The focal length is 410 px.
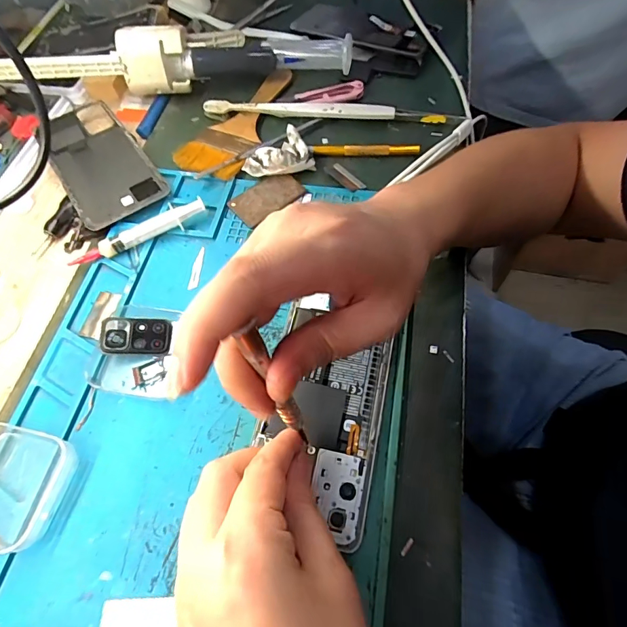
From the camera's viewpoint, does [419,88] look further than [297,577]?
Yes

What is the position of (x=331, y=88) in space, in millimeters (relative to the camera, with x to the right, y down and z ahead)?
(18, -227, 413)

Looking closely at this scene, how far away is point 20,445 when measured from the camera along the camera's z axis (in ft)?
0.854

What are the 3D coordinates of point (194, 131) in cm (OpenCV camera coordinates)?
(-11.7, -17.8, 40.1)

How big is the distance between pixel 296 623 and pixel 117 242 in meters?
0.284

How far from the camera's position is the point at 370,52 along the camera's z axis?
1.444 feet

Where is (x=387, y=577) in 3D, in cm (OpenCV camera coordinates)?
(4.0, 14.2, 22.0)

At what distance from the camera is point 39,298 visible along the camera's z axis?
32.1 centimetres

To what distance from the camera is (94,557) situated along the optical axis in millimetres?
232

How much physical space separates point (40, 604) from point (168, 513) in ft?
0.255

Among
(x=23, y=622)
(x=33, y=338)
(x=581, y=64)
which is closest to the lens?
(x=23, y=622)

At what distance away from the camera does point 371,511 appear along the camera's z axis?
235 millimetres

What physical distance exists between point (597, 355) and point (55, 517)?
599mm

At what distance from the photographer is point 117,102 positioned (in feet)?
1.448

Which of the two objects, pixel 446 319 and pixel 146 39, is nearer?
pixel 446 319

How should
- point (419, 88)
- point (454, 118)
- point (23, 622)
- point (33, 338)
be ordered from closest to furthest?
point (23, 622), point (33, 338), point (454, 118), point (419, 88)

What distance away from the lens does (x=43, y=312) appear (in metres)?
0.314

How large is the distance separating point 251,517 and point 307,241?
4.23 inches

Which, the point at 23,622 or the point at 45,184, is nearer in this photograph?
the point at 23,622

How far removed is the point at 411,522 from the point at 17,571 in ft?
0.738

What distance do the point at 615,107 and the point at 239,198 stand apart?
59.7 cm

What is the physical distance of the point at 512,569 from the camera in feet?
1.316

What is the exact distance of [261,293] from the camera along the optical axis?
13.6 centimetres
